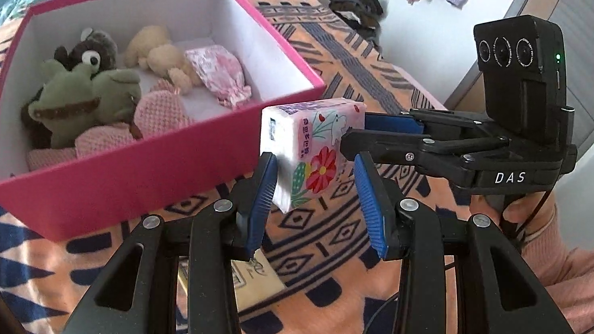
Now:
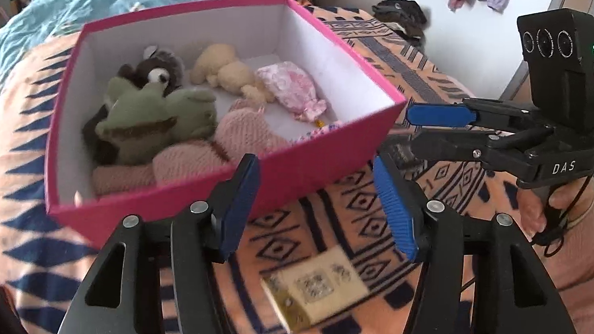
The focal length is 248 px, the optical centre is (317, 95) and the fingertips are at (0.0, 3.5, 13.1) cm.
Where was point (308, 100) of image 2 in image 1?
[233, 85]
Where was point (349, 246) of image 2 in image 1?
[267, 237]
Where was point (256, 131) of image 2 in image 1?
[169, 111]
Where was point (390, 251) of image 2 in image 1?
[314, 245]
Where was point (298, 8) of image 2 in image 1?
out of view
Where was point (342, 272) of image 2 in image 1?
[255, 264]
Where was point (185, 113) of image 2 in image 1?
[107, 94]
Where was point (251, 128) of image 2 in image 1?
[164, 108]
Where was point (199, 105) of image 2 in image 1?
[122, 86]
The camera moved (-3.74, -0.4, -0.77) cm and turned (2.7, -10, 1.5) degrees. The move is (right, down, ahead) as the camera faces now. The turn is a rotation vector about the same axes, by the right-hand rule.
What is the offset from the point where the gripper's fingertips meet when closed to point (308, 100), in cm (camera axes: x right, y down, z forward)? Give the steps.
In image 1: (233, 85)
Lens distortion: too large to triangulate
Depth ≈ 30.1 cm
Right of the camera = (x - centre x) · depth / focal length = (308 - 317) · 30.1 / 248 = -1.1 cm
Down from the camera = (y - centre y) · depth / focal length = (100 - 95) · 30.1 / 248 = 0.6 cm
Offset = (right, down, depth) - fingertips = (-1.1, 0.6, 30.1) - (0.0, 3.5, 13.1) = (-1.1, -2.9, 17.0) cm
Would the fingertips close on that exact spot? no
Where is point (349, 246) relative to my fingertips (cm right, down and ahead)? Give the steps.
In image 1: (267, 237)
Lens distortion: too large to triangulate
Depth ≈ 20.3 cm
Right of the camera ≈ 3.0 cm
Down from the camera ≈ 14.3 cm
Offset = (right, down, depth) - fingertips = (3.0, 14.3, 20.3) - (0.0, 3.5, 13.1) = (3.0, 10.8, 7.2) cm
Would the fingertips close on that exact spot? no
